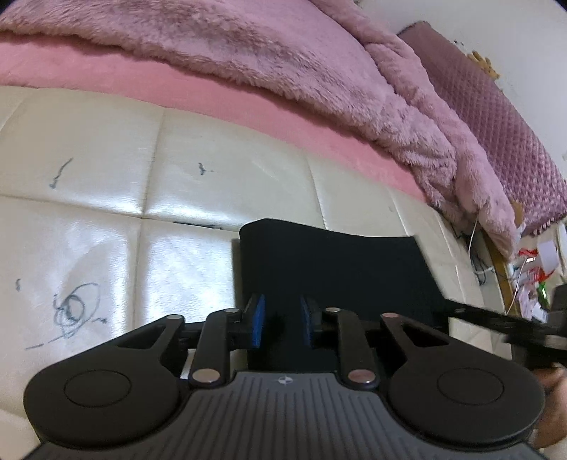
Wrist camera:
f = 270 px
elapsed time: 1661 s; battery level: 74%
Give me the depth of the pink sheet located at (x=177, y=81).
0.278m.

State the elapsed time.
The elapsed time is 1661 s.

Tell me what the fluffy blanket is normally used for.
It is normally used to keep a person warm in bed.

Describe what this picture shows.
A black gripper is in front of a dark folded garment on a cream padded surface, with fluffy pink bedding behind it and part of a person's hand at the right edge.

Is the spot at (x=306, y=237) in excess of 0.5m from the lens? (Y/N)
N.

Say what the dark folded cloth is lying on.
A cream padded surface

